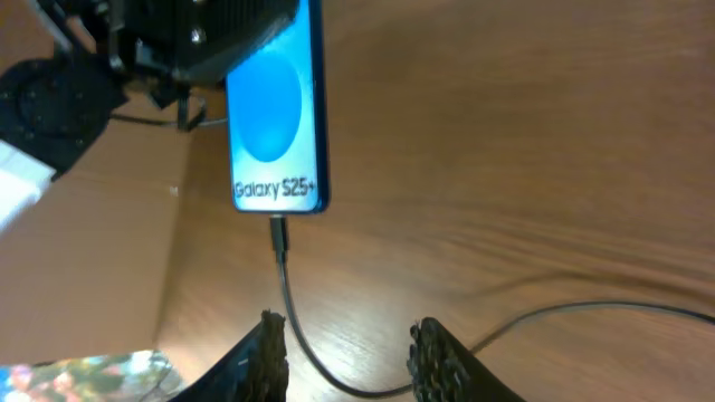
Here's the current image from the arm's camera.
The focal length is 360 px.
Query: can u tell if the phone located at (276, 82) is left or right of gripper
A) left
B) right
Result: A
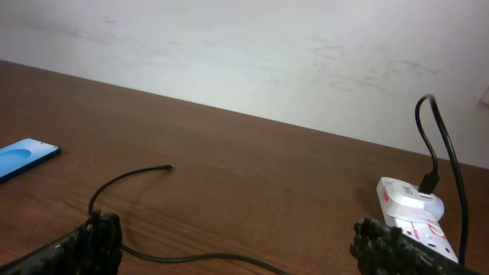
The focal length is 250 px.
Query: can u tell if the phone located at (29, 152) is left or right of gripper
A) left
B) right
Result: A
